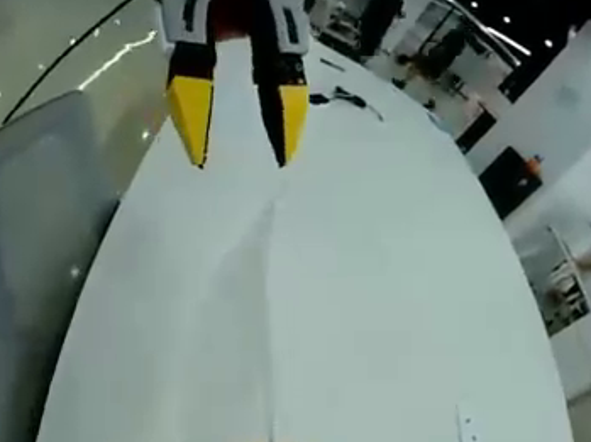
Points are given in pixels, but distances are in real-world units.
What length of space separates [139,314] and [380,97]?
137.2cm

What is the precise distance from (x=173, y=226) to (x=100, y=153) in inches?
5.36

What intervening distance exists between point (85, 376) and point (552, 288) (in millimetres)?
3680

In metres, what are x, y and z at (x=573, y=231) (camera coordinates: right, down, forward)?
(2.414, -0.020, 2.425)

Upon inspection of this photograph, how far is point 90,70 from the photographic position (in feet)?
7.409

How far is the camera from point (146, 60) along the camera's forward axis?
2722mm

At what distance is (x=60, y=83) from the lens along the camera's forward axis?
1.989 meters

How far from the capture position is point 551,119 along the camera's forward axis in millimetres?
2534

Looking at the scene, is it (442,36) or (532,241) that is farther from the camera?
(442,36)

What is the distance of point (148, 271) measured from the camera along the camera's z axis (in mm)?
386

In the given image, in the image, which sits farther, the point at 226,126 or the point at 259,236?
the point at 226,126

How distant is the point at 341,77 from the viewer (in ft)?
4.407

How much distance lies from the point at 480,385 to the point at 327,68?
4.003ft

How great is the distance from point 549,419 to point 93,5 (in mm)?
4682

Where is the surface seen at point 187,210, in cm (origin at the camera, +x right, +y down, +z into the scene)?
(-14.9, -1.6, 48.0)

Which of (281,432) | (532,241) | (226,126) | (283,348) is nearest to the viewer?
(281,432)

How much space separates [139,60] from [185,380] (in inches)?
121.22

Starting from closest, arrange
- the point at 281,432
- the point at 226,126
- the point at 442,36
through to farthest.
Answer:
the point at 281,432 → the point at 226,126 → the point at 442,36

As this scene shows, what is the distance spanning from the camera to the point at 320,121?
91.6 cm

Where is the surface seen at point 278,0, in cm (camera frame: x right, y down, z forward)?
(-0.8, -13.9, 19.4)

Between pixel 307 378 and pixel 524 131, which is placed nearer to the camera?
pixel 307 378

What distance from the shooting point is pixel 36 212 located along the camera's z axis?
29.6 cm

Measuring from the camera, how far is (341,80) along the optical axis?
130.1cm
